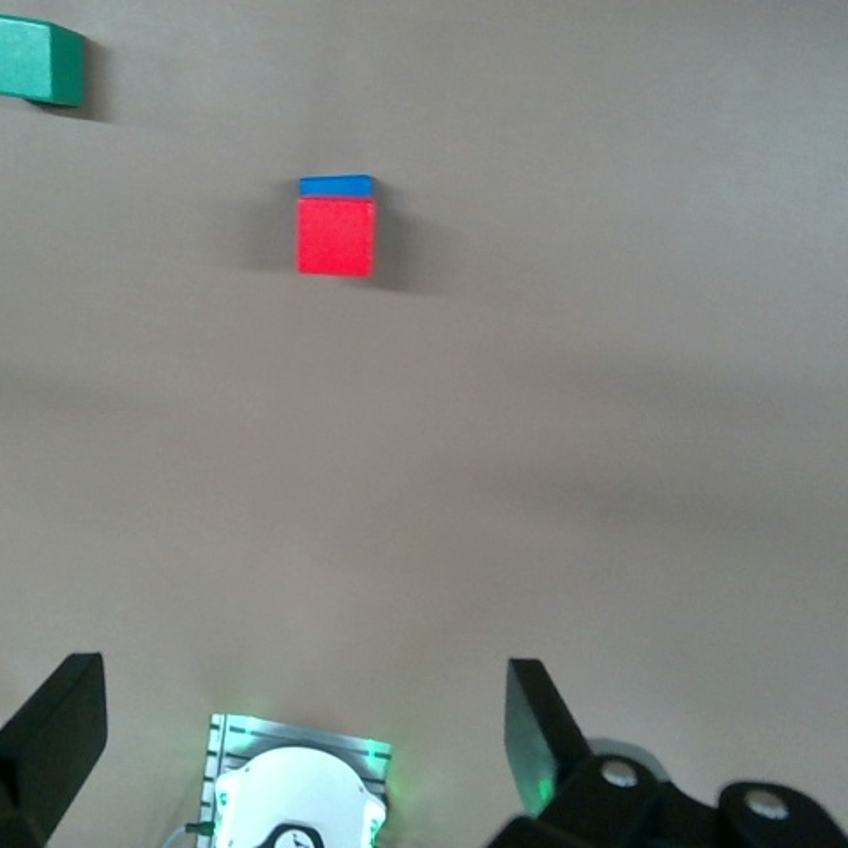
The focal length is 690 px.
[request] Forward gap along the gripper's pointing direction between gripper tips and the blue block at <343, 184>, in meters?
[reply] 0.345 meters
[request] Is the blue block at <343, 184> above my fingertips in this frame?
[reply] yes
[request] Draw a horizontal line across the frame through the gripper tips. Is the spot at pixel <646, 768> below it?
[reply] yes
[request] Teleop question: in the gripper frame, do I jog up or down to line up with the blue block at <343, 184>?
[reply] up
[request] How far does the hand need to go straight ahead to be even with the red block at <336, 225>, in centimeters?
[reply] 29.9 centimeters
